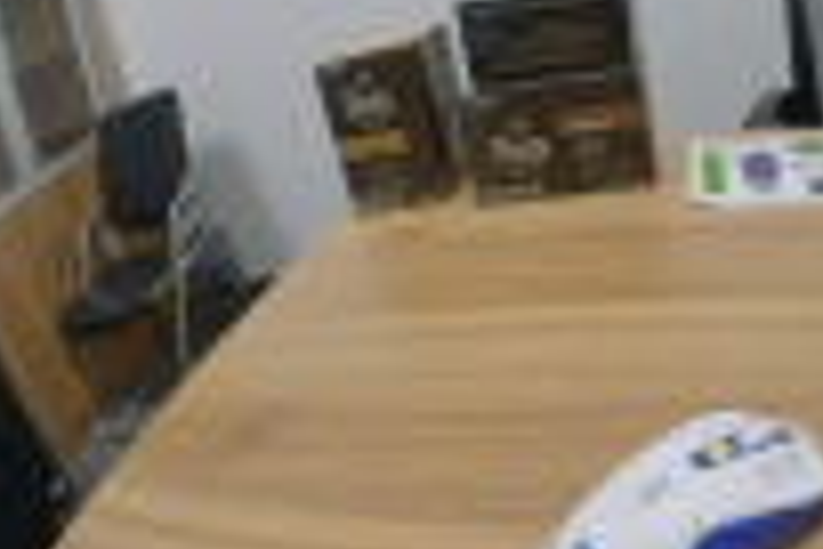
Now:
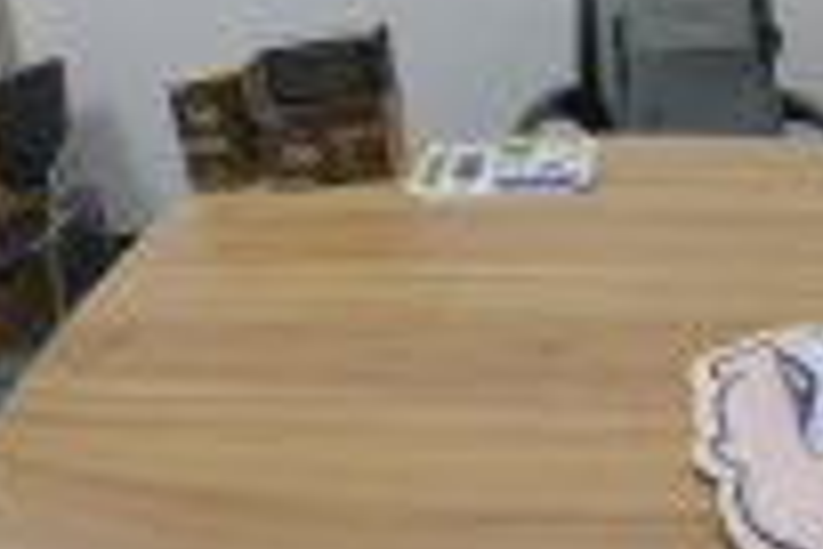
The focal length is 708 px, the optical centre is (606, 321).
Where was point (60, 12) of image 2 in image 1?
[167, 40]
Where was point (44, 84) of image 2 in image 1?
[156, 117]
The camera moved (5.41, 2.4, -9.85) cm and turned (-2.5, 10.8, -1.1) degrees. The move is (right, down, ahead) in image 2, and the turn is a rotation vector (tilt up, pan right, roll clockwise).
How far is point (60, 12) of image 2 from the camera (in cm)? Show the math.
In image 1: (167, 40)
Lens distortion: too large to triangulate
Depth ≈ 178.2 cm
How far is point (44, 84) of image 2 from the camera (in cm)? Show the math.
In image 1: (156, 117)
Lens distortion: too large to triangulate
Depth ≈ 167.4 cm
